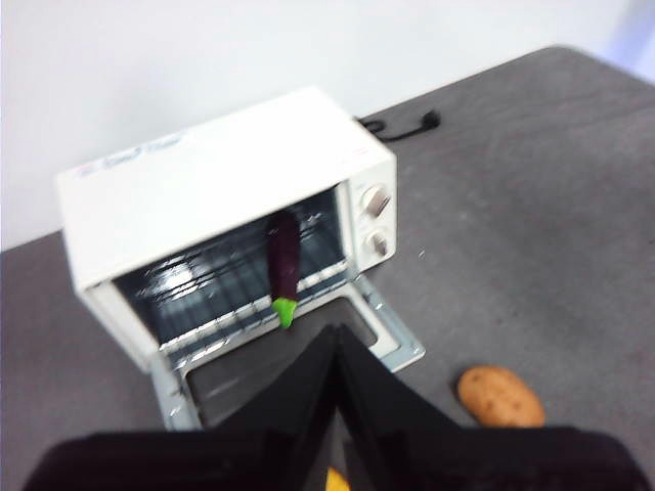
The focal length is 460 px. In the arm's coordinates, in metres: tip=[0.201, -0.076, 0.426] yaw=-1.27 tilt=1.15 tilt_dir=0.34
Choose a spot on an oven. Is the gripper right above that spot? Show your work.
Oven: at (220, 179)
Where the gripper would land: below the picture
Offset right in the picture ≈ -0.151 m
Offset up in the picture ≈ 0.362 m
Picture right, in the arm's axes = (cos(yaw), sin(yaw)) = (cos(-1.27), sin(-1.27)) = (0.296, -0.955)
Picture up, in the arm's axes = (-sin(yaw), cos(yaw)) = (0.955, 0.296)
Move = offset right · picture right + offset up · picture up = -0.151 · (0.296, -0.955) + 0.362 · (0.955, 0.296) = (0.301, 0.251) m
Goal = tip + move = (0.201, -0.076) + (0.301, 0.251) = (0.502, 0.175) m
Length of the move = √(0.301² + 0.251²) = 0.392 m
Lined up (within 0.02 m)? 0.392 ≥ 0.02, so no
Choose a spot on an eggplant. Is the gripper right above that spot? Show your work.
Eggplant: at (284, 257)
Where the gripper would land: below the picture
Offset right in the picture ≈ -0.092 m
Offset up in the picture ≈ 0.327 m
Picture right, in the arm's axes = (cos(yaw), sin(yaw)) = (cos(-1.27), sin(-1.27)) = (0.296, -0.955)
Picture up, in the arm's axes = (-sin(yaw), cos(yaw)) = (0.955, 0.296)
Move = offset right · picture right + offset up · picture up = -0.092 · (0.296, -0.955) + 0.327 · (0.955, 0.296) = (0.285, 0.185) m
Goal = tip + move = (0.201, -0.076) + (0.285, 0.185) = (0.486, 0.109) m
Length of the move = √(0.285² + 0.185²) = 0.340 m
Lined up (within 0.02 m)? 0.340 ≥ 0.02, so no
